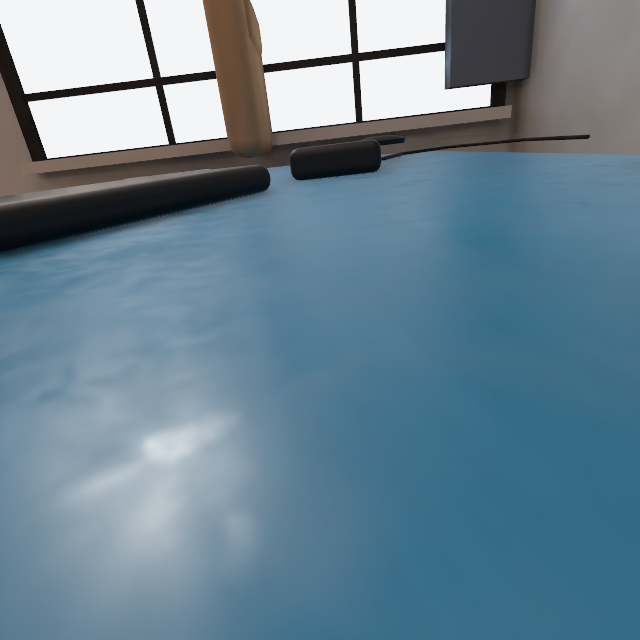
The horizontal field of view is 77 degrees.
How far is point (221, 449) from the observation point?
0.071 meters

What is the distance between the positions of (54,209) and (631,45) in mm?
1627

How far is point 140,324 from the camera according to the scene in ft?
0.433

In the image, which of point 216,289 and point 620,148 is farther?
point 620,148

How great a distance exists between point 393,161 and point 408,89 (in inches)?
47.41

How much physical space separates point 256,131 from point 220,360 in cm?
153.2

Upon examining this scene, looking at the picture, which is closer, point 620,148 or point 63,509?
point 63,509

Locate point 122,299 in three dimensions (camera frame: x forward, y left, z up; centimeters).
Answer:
(16.0, 7.8, 0.8)

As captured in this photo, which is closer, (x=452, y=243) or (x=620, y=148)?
(x=452, y=243)

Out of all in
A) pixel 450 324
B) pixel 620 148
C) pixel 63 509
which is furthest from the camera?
pixel 620 148

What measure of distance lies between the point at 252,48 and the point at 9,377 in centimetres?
171.2

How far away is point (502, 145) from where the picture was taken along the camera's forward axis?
1990mm

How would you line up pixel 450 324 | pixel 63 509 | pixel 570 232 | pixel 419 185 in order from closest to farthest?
pixel 63 509 → pixel 450 324 → pixel 570 232 → pixel 419 185

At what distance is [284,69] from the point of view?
1.813 metres

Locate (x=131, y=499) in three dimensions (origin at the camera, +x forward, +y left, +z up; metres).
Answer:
(0.062, 0.029, -0.028)

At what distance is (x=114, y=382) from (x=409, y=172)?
567 mm

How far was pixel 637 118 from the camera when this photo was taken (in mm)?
1214

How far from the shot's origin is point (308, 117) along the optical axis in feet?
6.246

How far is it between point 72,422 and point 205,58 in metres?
2.145

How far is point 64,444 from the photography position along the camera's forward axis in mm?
77

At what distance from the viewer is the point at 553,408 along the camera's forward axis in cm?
7.1

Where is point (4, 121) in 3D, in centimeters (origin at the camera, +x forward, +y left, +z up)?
(191.0, 149.9, 94.3)

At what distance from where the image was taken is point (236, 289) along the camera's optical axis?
156mm
